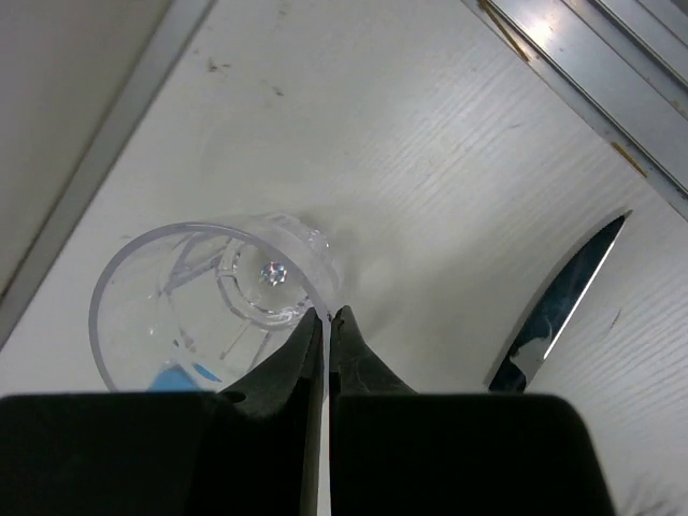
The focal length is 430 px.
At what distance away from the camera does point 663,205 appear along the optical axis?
19.3 centimetres

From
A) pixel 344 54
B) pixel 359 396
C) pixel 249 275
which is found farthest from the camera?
pixel 249 275

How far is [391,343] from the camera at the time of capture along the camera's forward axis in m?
0.249

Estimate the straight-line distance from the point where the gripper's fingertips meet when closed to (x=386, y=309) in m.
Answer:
0.101

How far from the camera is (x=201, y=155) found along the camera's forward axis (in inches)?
10.55

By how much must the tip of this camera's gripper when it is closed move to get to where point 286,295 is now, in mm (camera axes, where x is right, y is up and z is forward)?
(-29, 0, 96)

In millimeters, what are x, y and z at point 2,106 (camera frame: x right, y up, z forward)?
(-198, 89, 243)

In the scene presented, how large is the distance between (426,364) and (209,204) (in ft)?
0.548

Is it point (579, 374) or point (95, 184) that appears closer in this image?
point (579, 374)

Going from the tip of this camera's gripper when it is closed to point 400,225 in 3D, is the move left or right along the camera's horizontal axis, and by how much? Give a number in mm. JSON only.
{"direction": "right", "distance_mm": 35}

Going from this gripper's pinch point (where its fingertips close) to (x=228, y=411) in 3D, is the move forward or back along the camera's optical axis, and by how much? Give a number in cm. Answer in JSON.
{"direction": "back", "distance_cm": 11.2}

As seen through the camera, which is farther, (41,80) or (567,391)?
(41,80)

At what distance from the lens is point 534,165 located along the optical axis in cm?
20.7

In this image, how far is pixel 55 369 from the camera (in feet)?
1.158

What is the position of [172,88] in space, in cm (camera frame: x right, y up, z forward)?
(-11.0, 10.9, 26.6)

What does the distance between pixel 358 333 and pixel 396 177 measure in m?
0.133

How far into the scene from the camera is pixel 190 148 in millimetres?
270

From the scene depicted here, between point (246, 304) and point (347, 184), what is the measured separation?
0.302 ft

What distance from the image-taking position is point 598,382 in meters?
0.215

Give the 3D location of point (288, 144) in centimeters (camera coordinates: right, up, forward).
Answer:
(-3.3, 6.8, 24.7)

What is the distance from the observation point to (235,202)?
0.266 m

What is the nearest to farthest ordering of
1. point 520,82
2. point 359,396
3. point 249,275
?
1. point 359,396
2. point 520,82
3. point 249,275

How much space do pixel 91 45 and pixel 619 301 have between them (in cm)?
32.6

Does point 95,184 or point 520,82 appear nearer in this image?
point 520,82

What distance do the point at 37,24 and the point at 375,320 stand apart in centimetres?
24.3

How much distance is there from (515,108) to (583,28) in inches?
1.71

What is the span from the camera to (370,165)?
0.234 m
